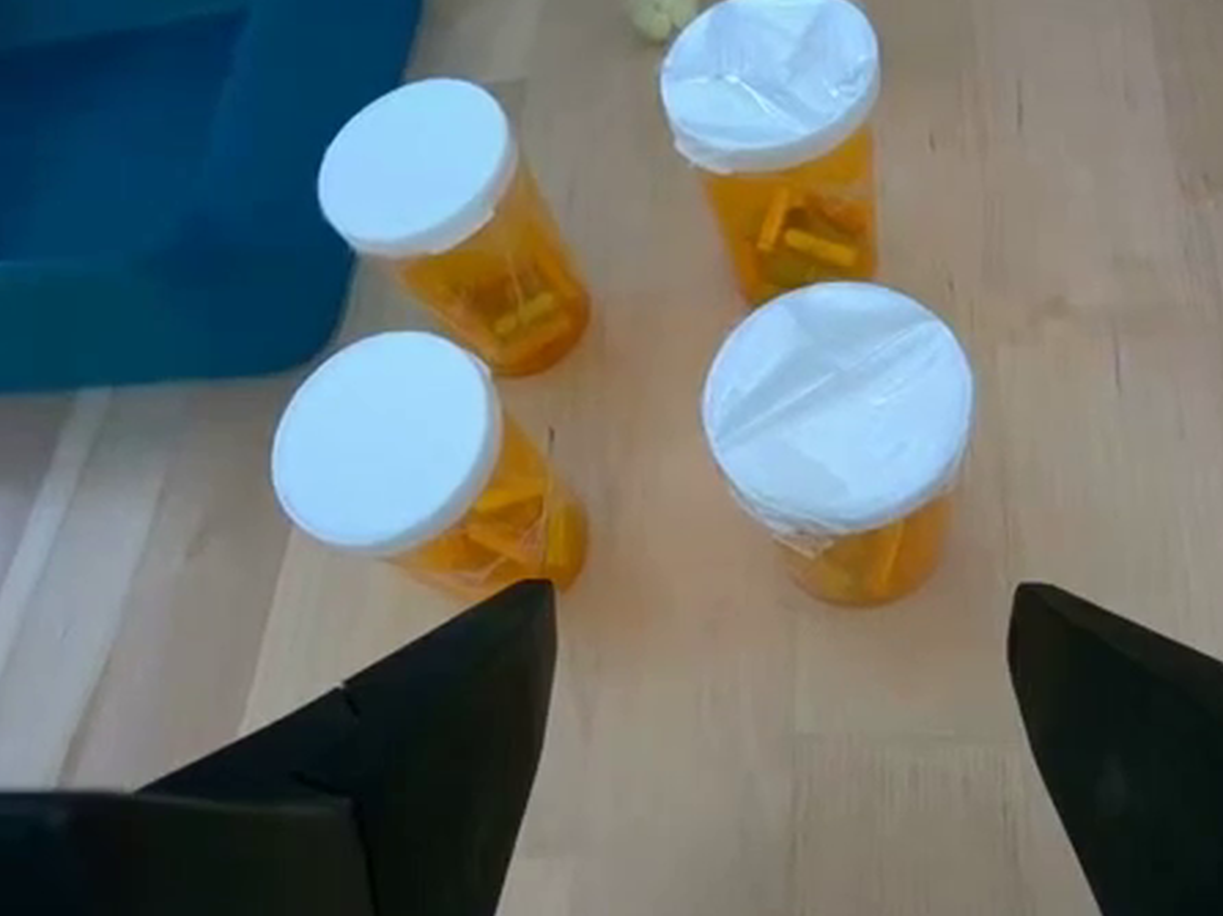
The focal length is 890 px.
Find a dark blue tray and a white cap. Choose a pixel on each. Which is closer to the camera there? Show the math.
Dark blue tray: pixel (78, 127), depth: about 34.2 cm
White cap: pixel (774, 58), depth: about 18.3 cm
Comparison: 18.3 < 34.2
Closer to the camera: white cap
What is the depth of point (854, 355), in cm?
15.0
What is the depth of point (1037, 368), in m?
0.217
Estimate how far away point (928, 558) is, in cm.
19.1
